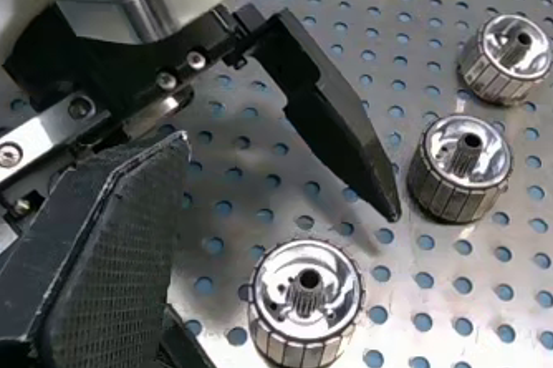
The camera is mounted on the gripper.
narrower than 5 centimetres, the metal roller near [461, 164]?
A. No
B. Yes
B
